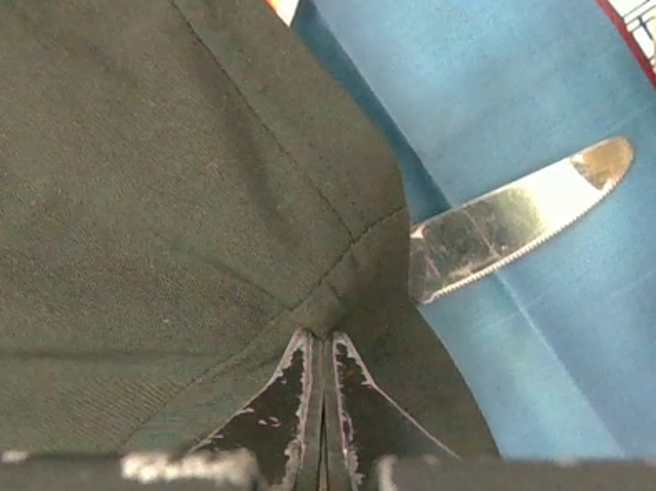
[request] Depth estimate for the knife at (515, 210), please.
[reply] 17.7 centimetres.
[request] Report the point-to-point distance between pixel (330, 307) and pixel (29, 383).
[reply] 7.7 centimetres.
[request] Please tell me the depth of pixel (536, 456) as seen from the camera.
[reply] 18.1 centimetres.
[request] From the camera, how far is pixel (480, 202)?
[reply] 17.7 centimetres.
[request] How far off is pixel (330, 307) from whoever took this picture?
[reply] 15.7 centimetres.
